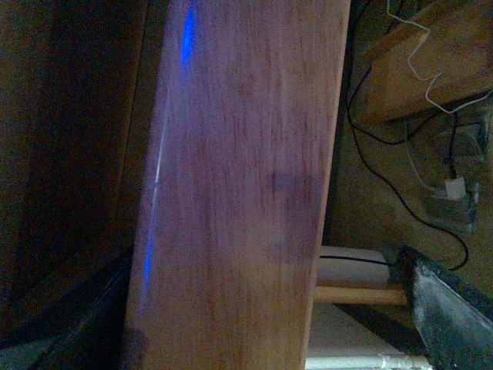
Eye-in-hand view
How big is the gap between the gripper tips and the board located at [239, 193]? Answer in millimetres. Answer in a sentence. -> The board located at [239, 193] sits 34 mm from the gripper's fingertips.
